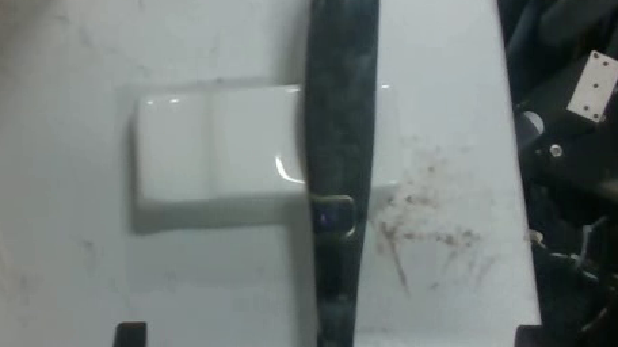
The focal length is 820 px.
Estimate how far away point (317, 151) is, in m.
0.215
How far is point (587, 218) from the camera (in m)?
0.547
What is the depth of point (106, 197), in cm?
23.2
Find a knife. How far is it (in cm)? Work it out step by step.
Pixel: (344, 6)
Endpoints: (307, 178), (370, 180)
Size in the image = √((370 − 307)² + (180 − 178)²) = 63 px
Real size ≈ 1.6 cm
Depth = focal length × real size / size in the image = 820 × 1.6 / 63 = 20.8 cm
